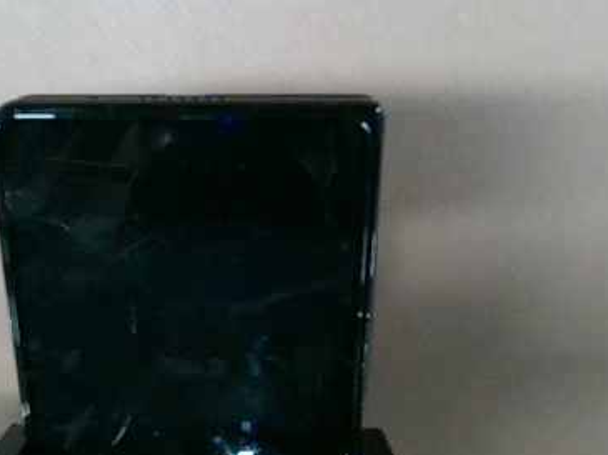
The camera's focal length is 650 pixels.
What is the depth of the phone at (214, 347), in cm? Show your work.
Real span ≈ 7.0 cm
Endpoints: (15, 347), (365, 347)
Span in the image = 365 - 15 = 350 px
Distance from the camera = focal length × real span / span in the image = 650 × 7.0 / 350 = 13.0 cm
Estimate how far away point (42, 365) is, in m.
0.13
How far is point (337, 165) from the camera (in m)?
0.12
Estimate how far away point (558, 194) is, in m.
0.15
